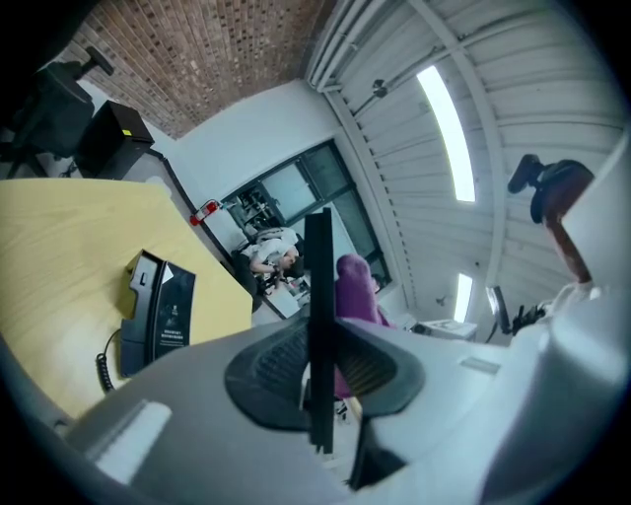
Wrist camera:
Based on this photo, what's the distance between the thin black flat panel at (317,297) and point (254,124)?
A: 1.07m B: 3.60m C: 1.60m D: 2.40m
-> D
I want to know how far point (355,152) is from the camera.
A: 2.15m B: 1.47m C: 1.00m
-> A
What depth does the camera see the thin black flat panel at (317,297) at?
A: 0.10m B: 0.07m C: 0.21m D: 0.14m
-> A
